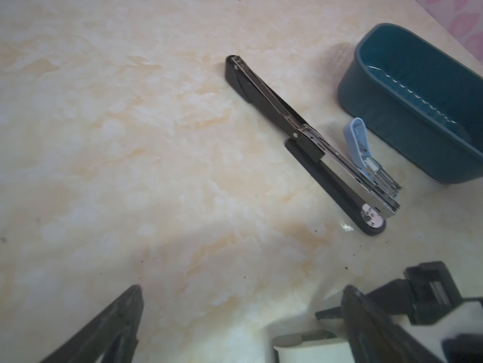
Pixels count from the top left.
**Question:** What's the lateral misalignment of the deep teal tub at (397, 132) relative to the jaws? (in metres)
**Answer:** 0.222 m right.

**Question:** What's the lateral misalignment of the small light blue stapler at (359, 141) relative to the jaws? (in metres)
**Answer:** 0.161 m right.

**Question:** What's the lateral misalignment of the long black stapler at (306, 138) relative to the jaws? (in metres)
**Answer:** 0.084 m right.

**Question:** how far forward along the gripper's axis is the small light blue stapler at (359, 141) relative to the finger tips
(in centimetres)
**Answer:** 19.8 cm forward.

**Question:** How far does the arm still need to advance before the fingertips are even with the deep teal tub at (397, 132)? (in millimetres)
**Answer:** About 214 mm, forward only.

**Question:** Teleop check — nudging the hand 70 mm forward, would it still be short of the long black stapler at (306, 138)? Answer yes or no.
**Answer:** yes

